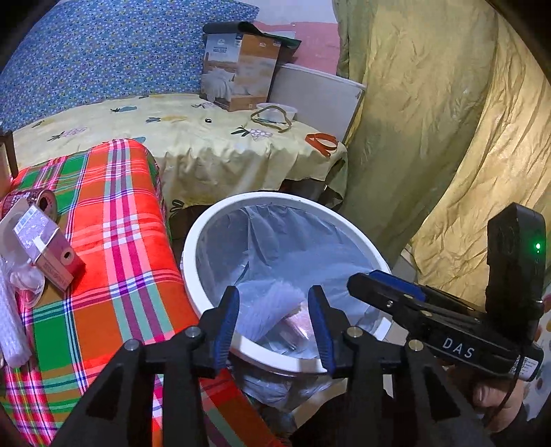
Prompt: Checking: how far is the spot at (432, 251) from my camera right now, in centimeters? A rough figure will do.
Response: It's roughly 82 cm from the lens.

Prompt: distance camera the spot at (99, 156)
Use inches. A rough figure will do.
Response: 10 in, roughly.

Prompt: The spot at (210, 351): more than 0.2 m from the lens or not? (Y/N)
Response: N

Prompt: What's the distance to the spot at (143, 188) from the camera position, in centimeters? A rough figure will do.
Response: Around 24 cm.

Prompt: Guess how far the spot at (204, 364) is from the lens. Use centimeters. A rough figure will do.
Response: That's 6 cm.

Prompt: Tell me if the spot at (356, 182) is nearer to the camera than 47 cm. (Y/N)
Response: N

